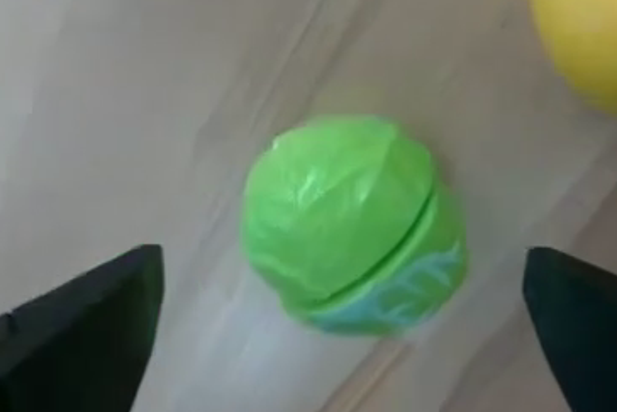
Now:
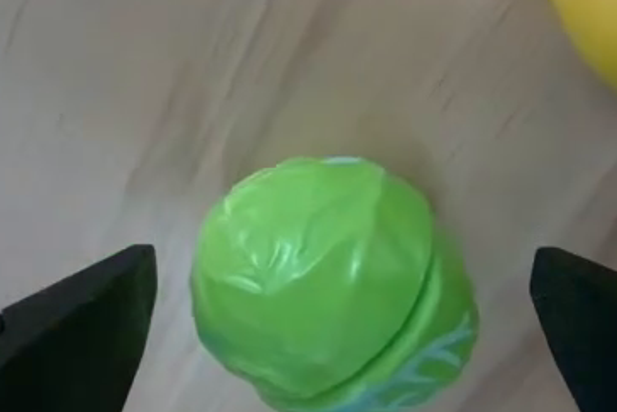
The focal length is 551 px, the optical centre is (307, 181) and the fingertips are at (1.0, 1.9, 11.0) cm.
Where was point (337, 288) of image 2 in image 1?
[351, 205]
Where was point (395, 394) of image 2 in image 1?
[395, 301]
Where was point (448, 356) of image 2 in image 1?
[440, 275]
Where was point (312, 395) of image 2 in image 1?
[328, 296]
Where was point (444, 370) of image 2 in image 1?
[437, 287]
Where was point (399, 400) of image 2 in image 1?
[398, 309]
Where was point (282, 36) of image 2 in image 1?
[331, 25]
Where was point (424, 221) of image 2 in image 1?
[427, 165]
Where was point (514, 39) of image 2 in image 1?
[510, 47]
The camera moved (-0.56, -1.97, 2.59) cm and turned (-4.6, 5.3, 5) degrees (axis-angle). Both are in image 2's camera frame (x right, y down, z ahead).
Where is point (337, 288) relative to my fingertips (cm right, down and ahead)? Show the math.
Match in image 1: (351, 205)
Lens distortion: small
With the camera's turn undone = (351, 205) rotated by (4.6, -5.3, -5) degrees = (300, 159)
Shift in y = 159 − 288 = -129 px
Pixels from centre = 159 − 181 = -22 px
Depth = (focal length × move down − pixels from centre × move ahead) ÷ shift = (551 × (-1.97) − (-22) × 2.59) ÷ (-129) = (-1085.47 − (-56.98)) ÷ (-129) = -1028.49 ÷ (-129) = 8.0 cm
Right of the camera = (x − centre x) × depth ÷ focal length = (337 − 307) × 8.0 ÷ 551 = 0.4 cm
Down from the camera = (y − centre y) × depth ÷ focal length = (288 − 181) × 8.0 ÷ 551 = 1.6 cm
From the fingertips = (right, down, depth) − fingertips = (0.4, 1.6, 8.0) − (1.0, 1.9, 11.0) = (-0.6, -0.3, -3.0) cm
Between the fingers? maybe
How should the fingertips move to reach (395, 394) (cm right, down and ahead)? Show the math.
Match in image 1: (395, 301)
Lens distortion: small
With the camera's turn undone = (395, 301) rotated by (4.6, -5.3, -5) degrees = (350, 249)
Shift in y = 249 − 394 = -145 px
Pixels from centre = 249 − 181 = 68 px
Depth = (focal length × move down − pixels from centre × move ahead) ÷ shift = (551 × (-1.97) − 68 × 2.59) ÷ (-145) = (-1085.47 − 176.12) ÷ (-145) = -1261.59 ÷ (-145) = 8.7 cm
Right of the camera = (x − centre x) × depth ÷ focal length = (395 − 307) × 8.7 ÷ 551 = 1.4 cm
Down from the camera = (y − centre y) × depth ÷ focal length = (394 − 181) × 8.7 ÷ 551 = 3.4 cm
From the fingertips = (right, down, depth) − fingertips = (1.4, 3.4, 8.7) − (1.0, 1.9, 11.0) = (0.4, 1.5, -2.3) cm
Between the fingers? maybe
